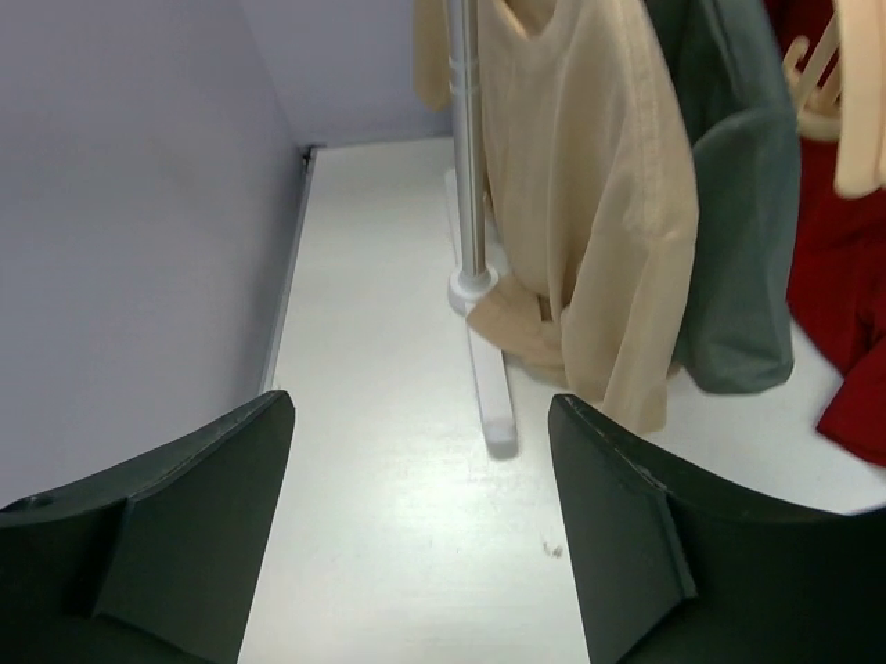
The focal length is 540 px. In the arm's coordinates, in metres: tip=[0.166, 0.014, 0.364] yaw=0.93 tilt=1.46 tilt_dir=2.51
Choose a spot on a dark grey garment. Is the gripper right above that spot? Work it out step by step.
Dark grey garment: at (717, 42)
Spot straight below the gripper: (491, 594)
Gap right in the picture ≈ 0.145 m
Gap up in the picture ≈ 0.210 m
Picture right, in the arm's axes = (cos(yaw), sin(yaw)) = (cos(0.93), sin(0.93)) = (0.598, 0.802)
Picture up, in the arm's axes = (-sin(yaw), cos(yaw)) = (-0.802, 0.598)
Move = gap right * picture right + gap up * picture up = 0.145 * (0.598, 0.802) + 0.210 * (-0.802, 0.598) = (-0.082, 0.242) m
New position = tip + move = (0.166, 0.014) + (-0.082, 0.242) = (0.084, 0.256) m
Length of the move = sqrt((-0.082)^2 + 0.242^2) = 0.256 m
Lined up (within 0.02 m)? 0.256 >= 0.02, so no
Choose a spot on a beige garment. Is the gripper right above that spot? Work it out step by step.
Beige garment: at (589, 155)
Spot straight below the gripper: (491, 594)
Gap right in the picture ≈ 0.082 m
Gap up in the picture ≈ 0.192 m
Picture right, in the arm's axes = (cos(yaw), sin(yaw)) = (cos(0.93), sin(0.93)) = (0.598, 0.802)
Picture up, in the arm's axes = (-sin(yaw), cos(yaw)) = (-0.802, 0.598)
Move = gap right * picture right + gap up * picture up = 0.082 * (0.598, 0.802) + 0.192 * (-0.802, 0.598) = (-0.105, 0.181) m
New position = tip + move = (0.166, 0.014) + (-0.105, 0.181) = (0.061, 0.195) m
Length of the move = sqrt((-0.105)^2 + 0.181^2) = 0.209 m
Lined up (within 0.02 m)? 0.209 >= 0.02, so no
